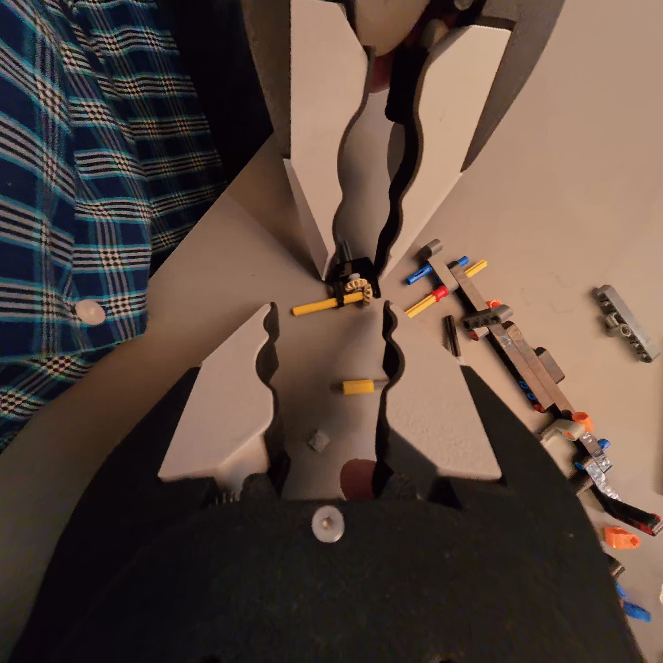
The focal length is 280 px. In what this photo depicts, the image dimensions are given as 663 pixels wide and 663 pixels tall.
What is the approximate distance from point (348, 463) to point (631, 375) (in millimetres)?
190

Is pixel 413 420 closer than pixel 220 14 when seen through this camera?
Yes

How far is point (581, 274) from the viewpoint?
18.3 centimetres

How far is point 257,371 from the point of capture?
0.090m

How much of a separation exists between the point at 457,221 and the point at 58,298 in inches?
7.79

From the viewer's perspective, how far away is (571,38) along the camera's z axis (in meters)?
0.206

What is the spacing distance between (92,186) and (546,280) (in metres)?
0.247

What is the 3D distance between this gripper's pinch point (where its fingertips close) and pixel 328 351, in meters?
0.027

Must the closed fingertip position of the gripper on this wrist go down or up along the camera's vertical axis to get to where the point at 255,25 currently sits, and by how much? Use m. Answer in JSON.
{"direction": "up", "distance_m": 0.074}

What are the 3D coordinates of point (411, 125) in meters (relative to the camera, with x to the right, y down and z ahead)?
(0.031, -0.079, 0.106)

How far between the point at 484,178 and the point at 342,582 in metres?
0.220

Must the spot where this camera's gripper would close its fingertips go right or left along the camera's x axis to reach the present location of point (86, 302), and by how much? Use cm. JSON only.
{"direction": "left", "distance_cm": 9.5}

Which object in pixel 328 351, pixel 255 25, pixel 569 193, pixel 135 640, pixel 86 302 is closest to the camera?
pixel 135 640

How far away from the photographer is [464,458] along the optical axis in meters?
0.065

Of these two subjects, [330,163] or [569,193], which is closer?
[330,163]

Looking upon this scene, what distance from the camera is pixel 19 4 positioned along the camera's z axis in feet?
0.261

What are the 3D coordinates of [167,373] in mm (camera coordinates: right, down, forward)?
(-85, 22, 144)

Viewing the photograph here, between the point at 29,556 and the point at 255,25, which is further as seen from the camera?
the point at 29,556

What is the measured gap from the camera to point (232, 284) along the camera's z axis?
154mm

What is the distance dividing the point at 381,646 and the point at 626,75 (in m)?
0.361

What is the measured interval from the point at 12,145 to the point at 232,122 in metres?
0.157

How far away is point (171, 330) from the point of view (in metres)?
0.146

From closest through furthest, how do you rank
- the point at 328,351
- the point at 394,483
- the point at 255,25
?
1. the point at 394,483
2. the point at 255,25
3. the point at 328,351

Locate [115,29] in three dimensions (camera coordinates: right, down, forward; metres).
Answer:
(-0.117, -0.163, 0.150)

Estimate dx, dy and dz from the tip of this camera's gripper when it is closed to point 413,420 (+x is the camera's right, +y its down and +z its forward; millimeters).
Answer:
(21, 38, -79)

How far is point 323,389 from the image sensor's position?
0.502ft

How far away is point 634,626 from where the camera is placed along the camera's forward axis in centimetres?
15.9
